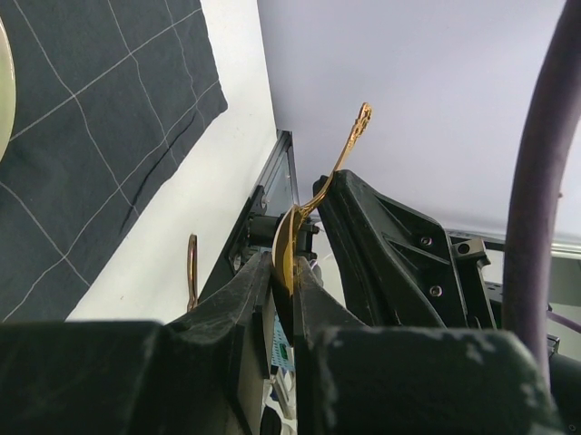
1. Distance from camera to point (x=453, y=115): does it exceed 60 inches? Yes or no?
no
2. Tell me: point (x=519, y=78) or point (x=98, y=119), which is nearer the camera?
point (x=98, y=119)
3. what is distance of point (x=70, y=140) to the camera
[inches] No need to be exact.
11 inches
